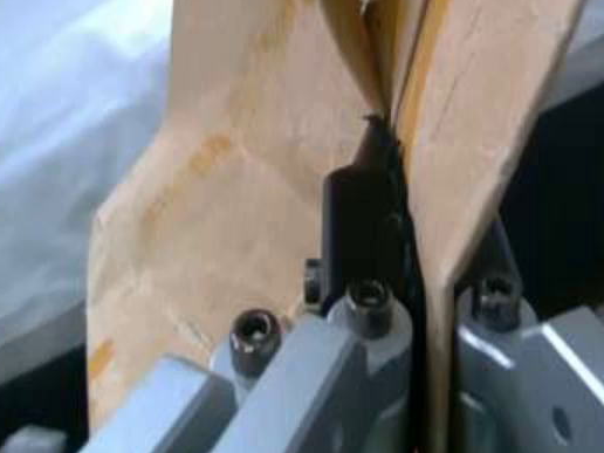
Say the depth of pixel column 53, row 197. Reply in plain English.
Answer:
Maybe 529 mm.
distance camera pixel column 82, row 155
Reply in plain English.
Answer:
Maybe 517 mm.
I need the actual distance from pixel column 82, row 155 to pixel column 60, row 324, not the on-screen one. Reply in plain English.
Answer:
About 142 mm.
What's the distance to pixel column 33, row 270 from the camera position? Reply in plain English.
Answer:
550 mm.
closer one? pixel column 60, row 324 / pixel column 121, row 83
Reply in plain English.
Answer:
It looks like pixel column 121, row 83 is nearer.
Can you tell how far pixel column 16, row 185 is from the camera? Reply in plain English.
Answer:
Close to 526 mm.
